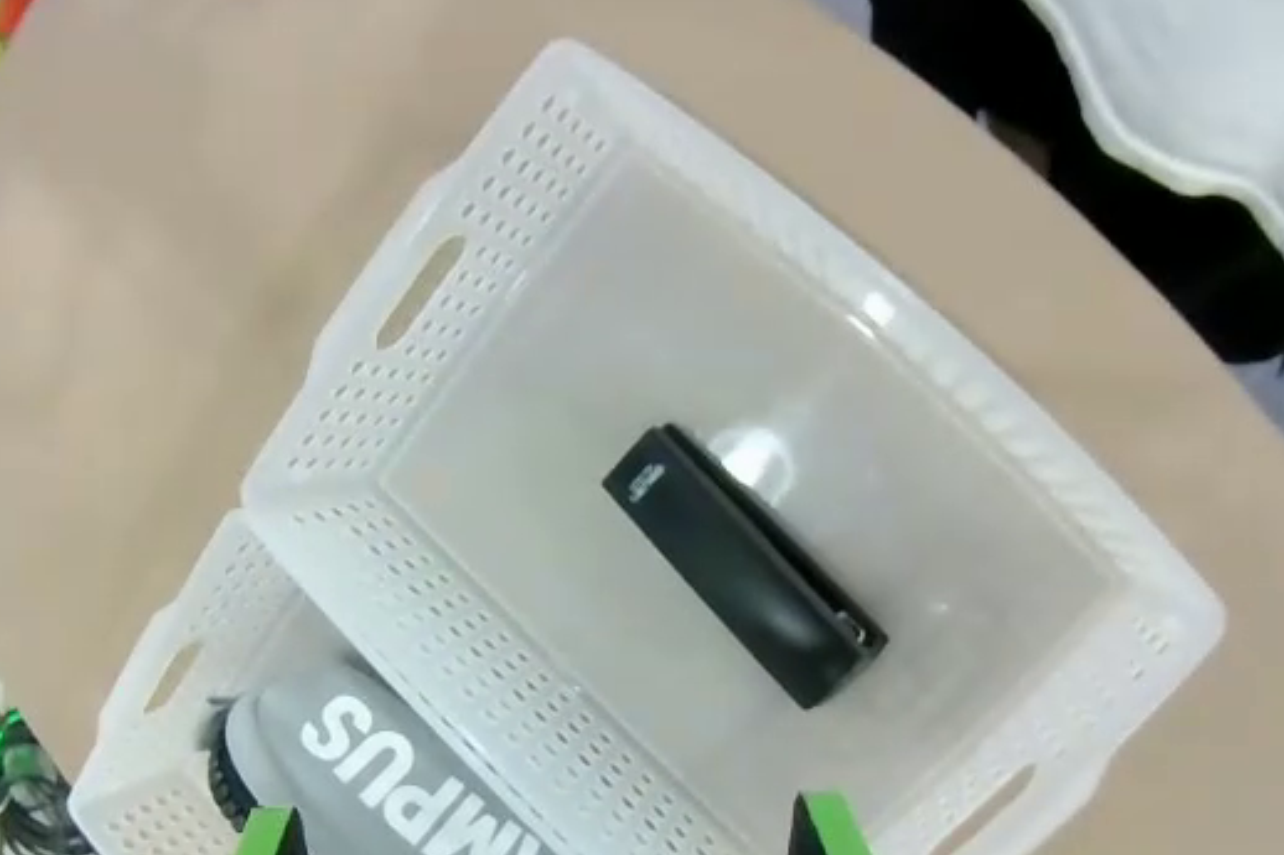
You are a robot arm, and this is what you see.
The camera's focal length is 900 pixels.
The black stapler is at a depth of 29.7 centimeters.
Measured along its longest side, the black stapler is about 10.9 centimeters.
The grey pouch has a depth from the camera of 36.0 centimeters.
